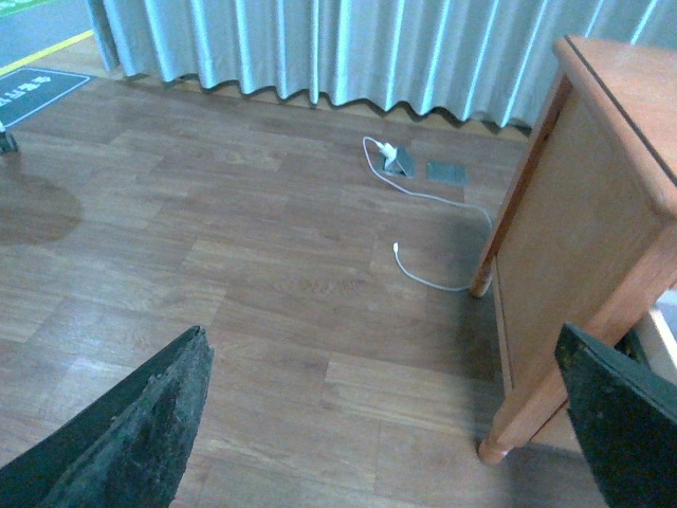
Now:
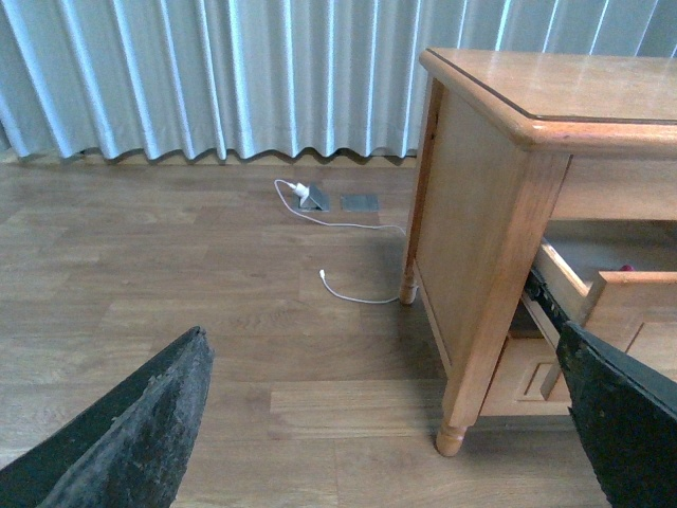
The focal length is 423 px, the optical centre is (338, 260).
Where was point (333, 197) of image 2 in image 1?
[420, 162]
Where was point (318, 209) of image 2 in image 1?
[402, 174]
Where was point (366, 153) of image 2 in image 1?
[463, 117]
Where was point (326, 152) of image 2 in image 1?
[420, 110]
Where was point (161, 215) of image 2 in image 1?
[248, 156]
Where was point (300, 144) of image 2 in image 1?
[395, 96]
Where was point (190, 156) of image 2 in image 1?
[283, 95]
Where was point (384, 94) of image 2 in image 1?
[497, 54]
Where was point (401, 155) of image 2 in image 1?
[501, 123]
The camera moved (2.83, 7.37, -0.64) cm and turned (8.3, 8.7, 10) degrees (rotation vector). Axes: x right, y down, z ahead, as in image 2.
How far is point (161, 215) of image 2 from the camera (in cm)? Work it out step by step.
In image 1: (248, 156)
Lens distortion: small
Corrected for the turn = (248, 156) rotated by (-8.3, -8.7, -10) degrees = (169, 239)
Shift in y = 239 - 215 = 24 px
Pixels from centre = 239 - 260 = -21 px
Depth = (focal length · move down - pixels from centre · move ahead) / shift = (423 · 7.37 - (-21) · (-0.64)) / 24 = (3117.51 - 13.44) / 24 = 3104.07 / 24 = 129.3 cm
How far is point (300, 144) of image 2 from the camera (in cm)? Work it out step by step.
In image 1: (395, 96)
Lens distortion: small
Corrected for the turn = (395, 96) rotated by (-8.3, -8.7, -10) degrees = (307, 162)
Shift in y = 162 - 144 = 18 px
Pixels from centre = 162 - 260 = -98 px
Depth = (focal length · move down - pixels from centre · move ahead) / shift = (423 · 7.37 - (-98) · (-0.64)) / 18 = (3117.51 - 62.72) / 18 = 3054.79 / 18 = 169.7 cm
